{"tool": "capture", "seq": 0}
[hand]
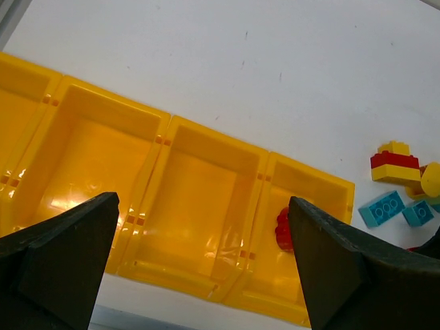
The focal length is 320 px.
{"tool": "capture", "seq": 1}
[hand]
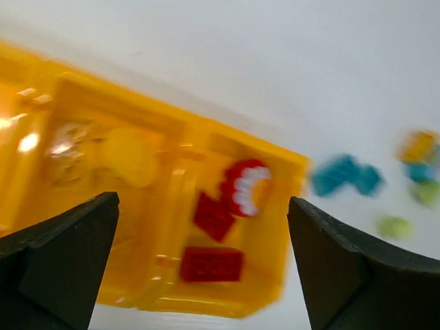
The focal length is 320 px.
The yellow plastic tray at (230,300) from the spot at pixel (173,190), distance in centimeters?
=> 14.1 cm
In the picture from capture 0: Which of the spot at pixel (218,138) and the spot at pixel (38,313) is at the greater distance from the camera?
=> The spot at pixel (218,138)
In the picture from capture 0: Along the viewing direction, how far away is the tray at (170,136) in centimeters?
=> 33.8 cm
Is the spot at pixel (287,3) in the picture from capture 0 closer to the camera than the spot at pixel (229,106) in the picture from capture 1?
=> No
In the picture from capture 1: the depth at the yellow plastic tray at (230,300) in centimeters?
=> 31.4 cm
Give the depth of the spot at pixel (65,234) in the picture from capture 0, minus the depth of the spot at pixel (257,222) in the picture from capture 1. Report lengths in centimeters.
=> -24.1 cm
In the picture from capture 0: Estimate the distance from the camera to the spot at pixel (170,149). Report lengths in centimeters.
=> 33.5 cm
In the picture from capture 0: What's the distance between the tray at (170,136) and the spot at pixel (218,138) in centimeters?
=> 5.4 cm
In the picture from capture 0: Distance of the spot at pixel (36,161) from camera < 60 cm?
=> Yes
